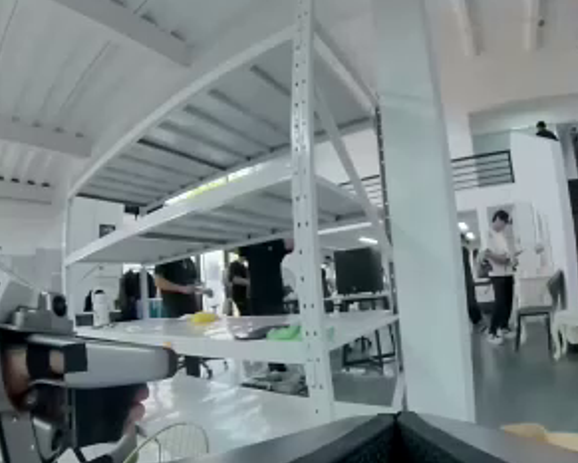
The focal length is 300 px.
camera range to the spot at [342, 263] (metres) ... 3.104
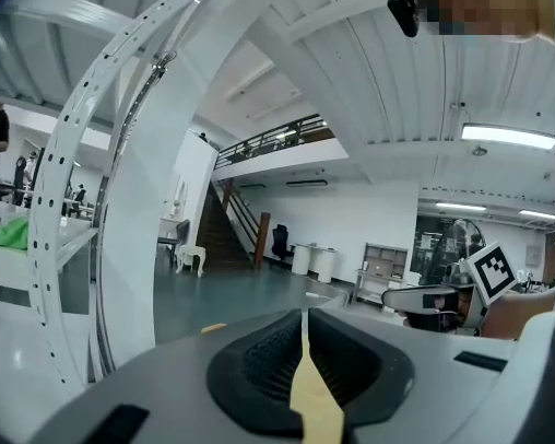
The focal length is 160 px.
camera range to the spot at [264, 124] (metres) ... 6.146
